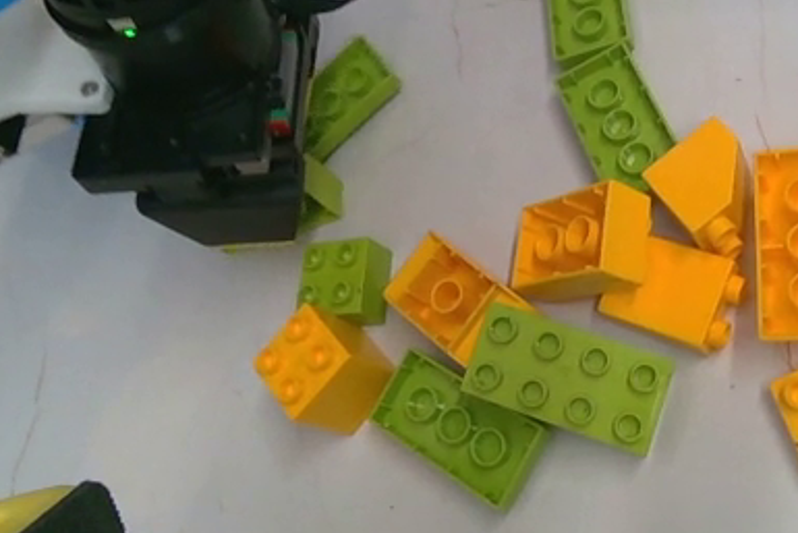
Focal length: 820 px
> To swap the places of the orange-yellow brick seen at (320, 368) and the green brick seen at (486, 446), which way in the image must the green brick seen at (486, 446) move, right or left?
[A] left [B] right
A
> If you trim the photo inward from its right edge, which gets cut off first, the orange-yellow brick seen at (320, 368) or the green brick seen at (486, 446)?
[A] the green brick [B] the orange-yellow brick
A
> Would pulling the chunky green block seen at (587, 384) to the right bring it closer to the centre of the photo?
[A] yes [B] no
B
